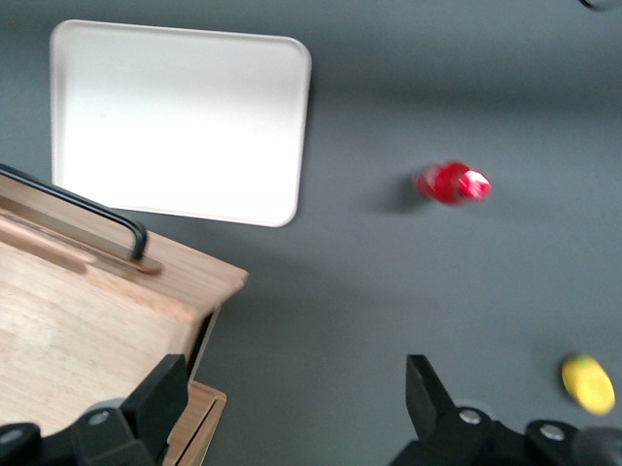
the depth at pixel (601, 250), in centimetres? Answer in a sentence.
It's roughly 55.0 cm from the lens.
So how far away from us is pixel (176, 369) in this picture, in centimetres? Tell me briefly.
Close to 13.1 cm.
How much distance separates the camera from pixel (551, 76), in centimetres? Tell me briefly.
About 52.2 cm from the camera.
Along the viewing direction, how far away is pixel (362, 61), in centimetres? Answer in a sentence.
Pixel (362, 61) sits about 53.5 cm away.
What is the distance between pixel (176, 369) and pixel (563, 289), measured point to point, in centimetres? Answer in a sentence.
They're about 60.5 cm apart.
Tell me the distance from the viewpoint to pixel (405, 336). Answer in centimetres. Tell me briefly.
Approximately 58.6 cm.
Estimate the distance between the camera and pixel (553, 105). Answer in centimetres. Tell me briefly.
Somewhere near 52.7 cm.
